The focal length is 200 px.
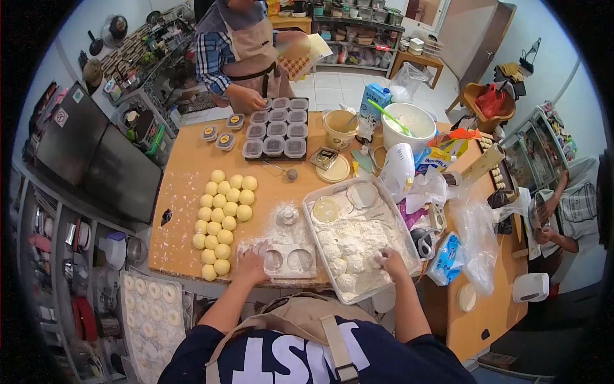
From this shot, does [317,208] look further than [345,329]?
Yes

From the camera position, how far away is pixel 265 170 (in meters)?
0.717

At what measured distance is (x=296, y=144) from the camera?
28.19 inches

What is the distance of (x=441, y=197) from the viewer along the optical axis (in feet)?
1.867

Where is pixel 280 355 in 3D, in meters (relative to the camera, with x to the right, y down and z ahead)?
(-0.041, 0.207, 0.198)

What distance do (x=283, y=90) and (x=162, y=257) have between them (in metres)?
1.018

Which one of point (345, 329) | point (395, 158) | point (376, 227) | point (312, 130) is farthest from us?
point (312, 130)

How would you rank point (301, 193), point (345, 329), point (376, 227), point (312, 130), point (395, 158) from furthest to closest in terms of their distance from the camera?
point (312, 130) → point (301, 193) → point (376, 227) → point (395, 158) → point (345, 329)

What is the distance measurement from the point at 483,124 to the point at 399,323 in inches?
86.49

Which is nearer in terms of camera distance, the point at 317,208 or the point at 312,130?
the point at 317,208

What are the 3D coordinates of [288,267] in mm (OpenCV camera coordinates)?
(-72, 213, 592)

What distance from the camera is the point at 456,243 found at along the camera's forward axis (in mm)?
556

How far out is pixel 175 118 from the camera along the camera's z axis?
158.3 cm

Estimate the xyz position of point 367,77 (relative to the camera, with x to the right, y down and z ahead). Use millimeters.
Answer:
(684, -1492, 2010)

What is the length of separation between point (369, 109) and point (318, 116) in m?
0.219

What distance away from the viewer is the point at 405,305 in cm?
37.9

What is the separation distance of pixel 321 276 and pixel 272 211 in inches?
10.65

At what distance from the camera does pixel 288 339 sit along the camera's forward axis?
0.227m

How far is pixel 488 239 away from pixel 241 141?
1.156 m

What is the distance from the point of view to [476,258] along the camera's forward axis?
51.0 cm

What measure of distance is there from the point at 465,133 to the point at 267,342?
0.840m

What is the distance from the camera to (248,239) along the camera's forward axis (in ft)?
2.055
